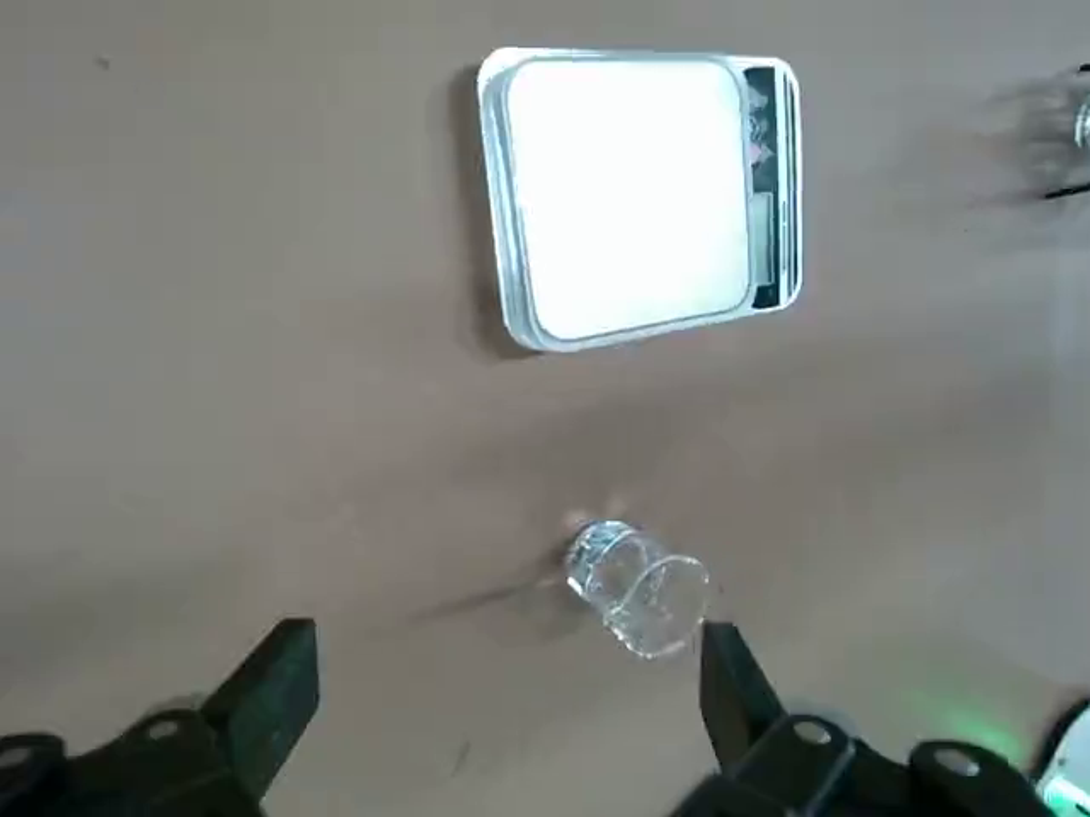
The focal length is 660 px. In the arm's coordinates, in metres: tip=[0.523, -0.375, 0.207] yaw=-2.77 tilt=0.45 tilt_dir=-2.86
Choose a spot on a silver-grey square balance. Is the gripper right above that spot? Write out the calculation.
Silver-grey square balance: at (619, 152)
Where the gripper would land: (364, 455)
Gap right in the picture ≈ 0.128 m
Gap up in the picture ≈ 0.153 m
Picture right, in the arm's axes = (cos(yaw), sin(yaw)) = (cos(-2.77), sin(-2.77)) = (-0.932, -0.363)
Picture up, in the arm's axes = (-sin(yaw), cos(yaw)) = (0.363, -0.932)
Move = gap right × picture right + gap up × picture up = 0.128 × (-0.932, -0.363) + 0.153 × (0.363, -0.932) = (-0.064, -0.189) m
Target = tip + move = (0.523, -0.375) + (-0.064, -0.189) = (0.459, -0.564) m
Distance to move = √((-0.064)² + (-0.189)²) = 0.200 m
Lined up (within 0.02 m)? 0.200 ≥ 0.02, so no
